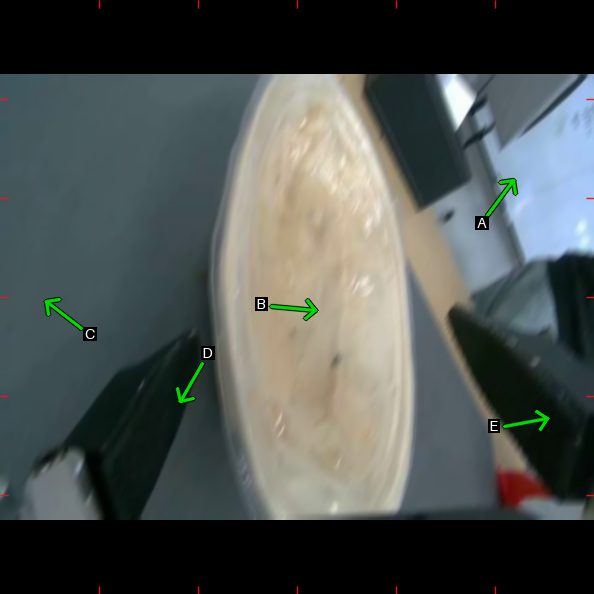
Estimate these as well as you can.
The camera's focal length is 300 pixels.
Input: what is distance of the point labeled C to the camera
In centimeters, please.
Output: About 10.7 cm.
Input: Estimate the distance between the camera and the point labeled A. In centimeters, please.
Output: About 222.7 cm.
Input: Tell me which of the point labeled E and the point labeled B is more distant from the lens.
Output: The point labeled B.
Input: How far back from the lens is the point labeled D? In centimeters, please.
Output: About 10.0 cm.
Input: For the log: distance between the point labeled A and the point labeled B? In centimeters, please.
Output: About 268.9 cm.
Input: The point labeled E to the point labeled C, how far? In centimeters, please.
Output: About 15.8 cm.
